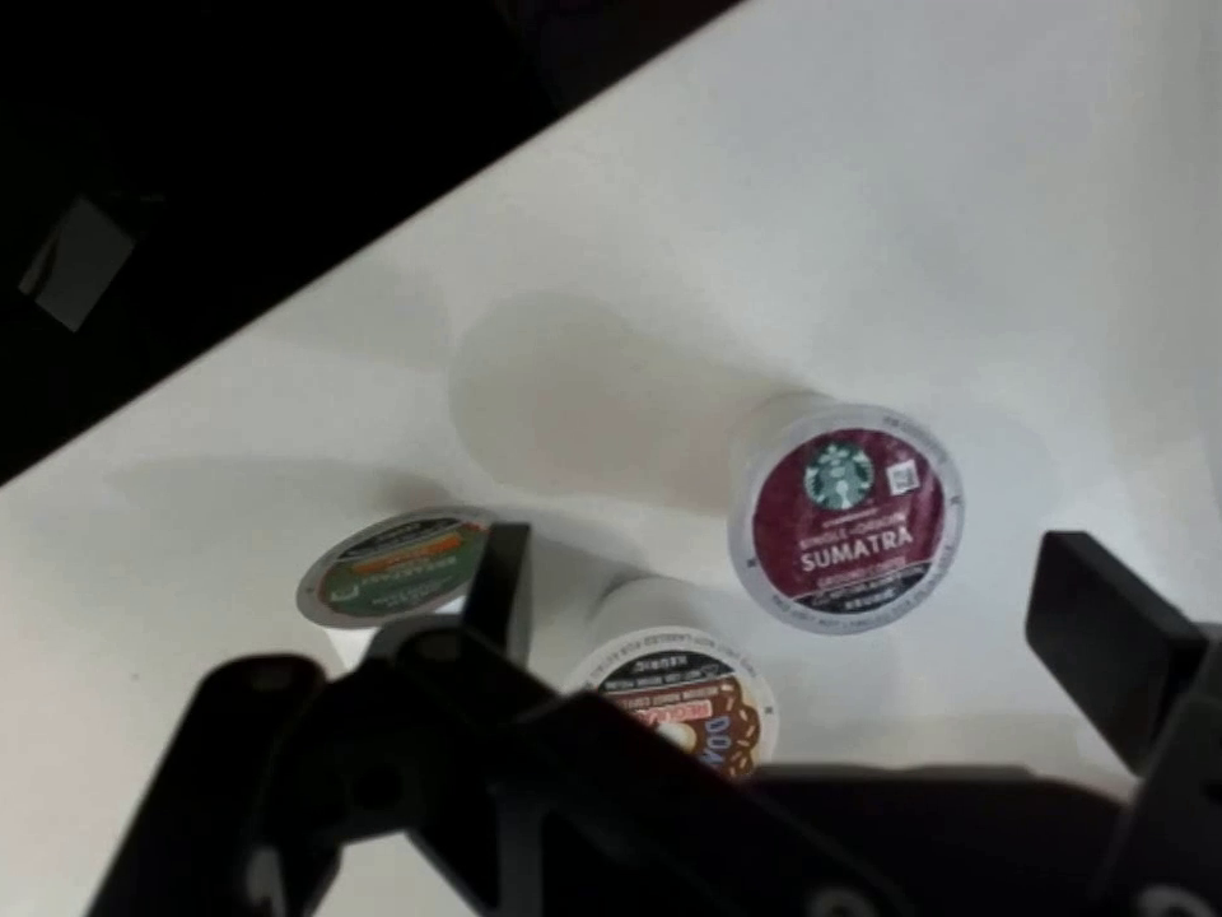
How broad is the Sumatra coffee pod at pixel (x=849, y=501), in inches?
roughly 2.0 inches
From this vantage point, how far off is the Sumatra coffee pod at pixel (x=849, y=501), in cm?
roughly 20.2 centimetres
